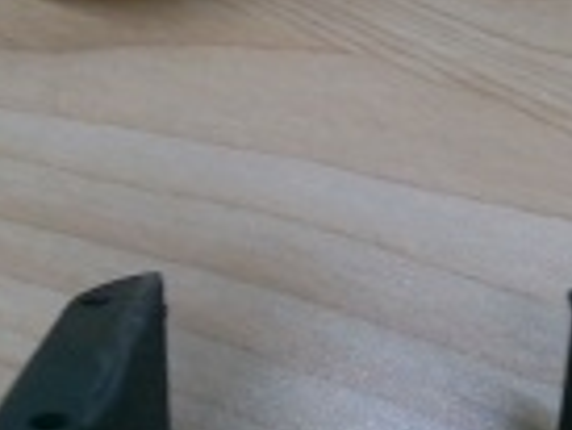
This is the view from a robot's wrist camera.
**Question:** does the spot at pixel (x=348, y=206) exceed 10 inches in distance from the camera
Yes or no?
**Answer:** no

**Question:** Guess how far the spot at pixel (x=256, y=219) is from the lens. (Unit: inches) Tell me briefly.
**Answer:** The spot at pixel (x=256, y=219) sits about 5.0 inches away.

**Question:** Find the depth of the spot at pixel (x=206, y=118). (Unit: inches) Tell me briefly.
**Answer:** Estimated at 5.4 inches.

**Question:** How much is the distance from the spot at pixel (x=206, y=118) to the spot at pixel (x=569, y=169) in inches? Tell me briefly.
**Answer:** Around 2.1 inches, point to point.

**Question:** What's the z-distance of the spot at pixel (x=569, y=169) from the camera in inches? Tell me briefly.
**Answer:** Its depth is about 5.2 inches.

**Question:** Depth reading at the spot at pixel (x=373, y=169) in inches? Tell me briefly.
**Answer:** 5.2 inches or so.

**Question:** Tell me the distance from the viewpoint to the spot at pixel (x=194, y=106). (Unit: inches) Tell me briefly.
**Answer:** Around 5.4 inches.

